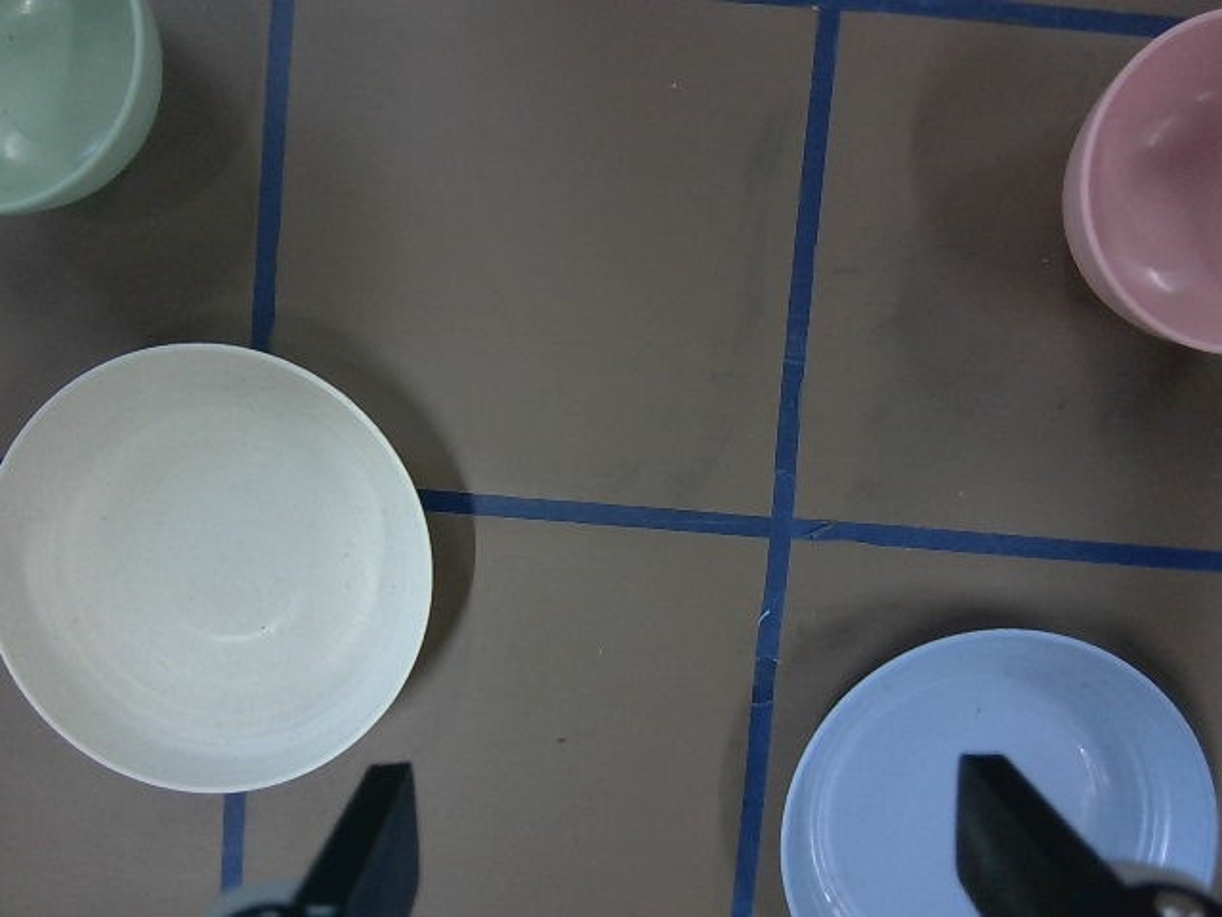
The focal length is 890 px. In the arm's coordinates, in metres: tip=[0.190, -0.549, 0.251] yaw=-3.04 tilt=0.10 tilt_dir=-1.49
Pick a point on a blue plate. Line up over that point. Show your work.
Blue plate: at (1089, 726)
Where the gripper would land: (642, 574)
Offset right in the image ≈ 0.211 m
Offset up in the image ≈ -0.078 m
Image right, in the arm's axes = (cos(yaw), sin(yaw)) = (cos(-3.04), sin(-3.04)) = (-0.995, -0.101)
Image up, in the arm's axes = (-sin(yaw), cos(yaw)) = (0.101, -0.995)
Move = offset right × image right + offset up × image up = 0.211 × (-0.995, -0.101) + (-0.078) × (0.101, -0.995) = (-0.218, 0.056) m
Goal = tip + move = (0.190, -0.549) + (-0.218, 0.056) = (-0.028, -0.493) m
Length of the move = √((-0.218)² + 0.056²) = 0.225 m
Lined up to begin with (within 0.02 m)? 0.225 ≥ 0.02, so no
